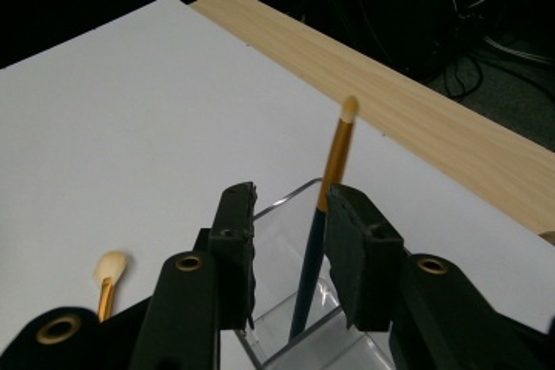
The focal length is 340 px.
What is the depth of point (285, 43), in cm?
42.1
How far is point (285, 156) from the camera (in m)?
0.28
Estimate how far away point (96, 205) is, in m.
0.27
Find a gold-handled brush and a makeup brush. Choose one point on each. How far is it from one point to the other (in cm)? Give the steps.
Gold-handled brush: at (111, 265), depth ≈ 22.5 cm
Makeup brush: at (313, 259), depth ≈ 13.8 cm
Difference across the image ≈ 12.4 cm
Depth difference = 22.5 − 13.8 = 8.7 cm
Straight-line distance = √(difference across the image² + depth difference²) = √(12.4² + 8.7²) = 15.1 cm
